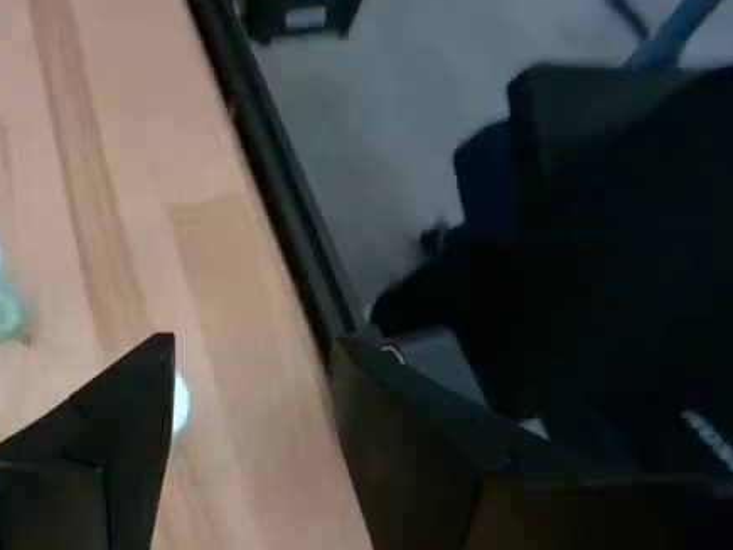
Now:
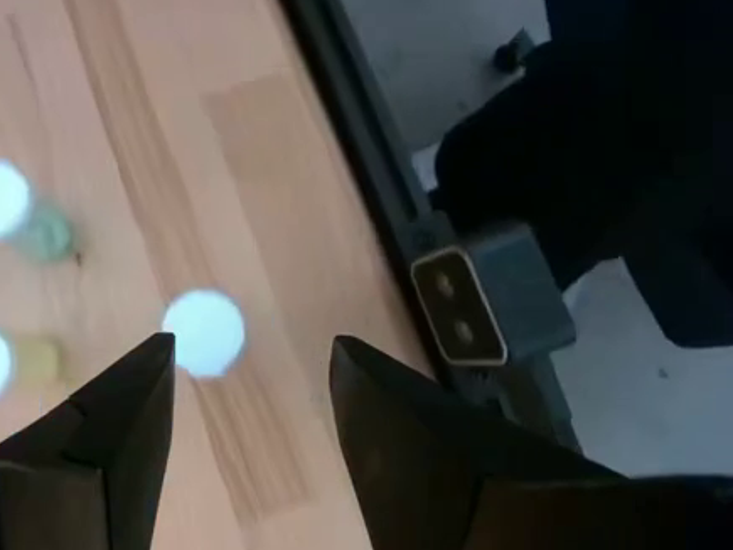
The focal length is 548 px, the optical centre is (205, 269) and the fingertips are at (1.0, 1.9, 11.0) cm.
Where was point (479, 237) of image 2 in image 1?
[411, 338]
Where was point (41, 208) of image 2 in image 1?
[0, 283]
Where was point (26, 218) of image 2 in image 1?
out of view
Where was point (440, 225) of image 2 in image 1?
[376, 334]
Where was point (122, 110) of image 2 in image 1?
[90, 210]
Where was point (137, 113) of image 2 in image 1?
[103, 214]
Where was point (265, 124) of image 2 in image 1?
[220, 235]
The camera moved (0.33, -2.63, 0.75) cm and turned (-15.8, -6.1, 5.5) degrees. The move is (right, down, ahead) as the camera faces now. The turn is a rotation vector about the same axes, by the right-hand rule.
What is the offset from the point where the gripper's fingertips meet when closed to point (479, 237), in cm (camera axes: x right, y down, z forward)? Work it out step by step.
In image 1: (411, 338)
Lens distortion: small
Corrected for the turn = (411, 338) rotated by (15.8, 6.1, -5.5) degrees = (482, 161)
Disparity in y = 161 - 237 = -76 px
Pixels from centre = 161 - 269 = -108 px
Depth = (focal length × move down - pixels from centre × move ahead) / disparity = (548 × (-2.63) - (-108) × 0.75) / (-76) = (-1441.24 - (-81)) / (-76) = -1360.24 / (-76) = 17.9 cm
Right of the camera = (x - centre x) × depth / focal length = (479 - 205) × 17.9 / 548 = 8.9 cm
Down from the camera = (y - centre y) × depth / focal length = (237 - 269) × 17.9 / 548 = -1.0 cm
Offset = (right, down, depth) - fingertips = (8.9, -1.0, 17.9) - (1.0, 1.9, 11.0) = (7.9, -2.9, 6.9) cm
Between the fingers? no
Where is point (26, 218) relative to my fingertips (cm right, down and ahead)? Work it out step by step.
In image 1: out of view, so can't triangulate
Depth by eye ≈ 18.8 cm
Right of the camera = (x - centre x) × depth / focal length = (26 - 205) × 18.8 / 548 = -6.1 cm
Down from the camera = (y - centre y) × depth / focal length = (218 - 269) × 18.8 / 548 = -1.7 cm
Offset = (right, down, depth) - fingertips = (-6.1, -1.7, 18.8) - (1.0, 1.9, 11.0) = (-7.1, -3.6, 7.8) cm
Between the fingers? no
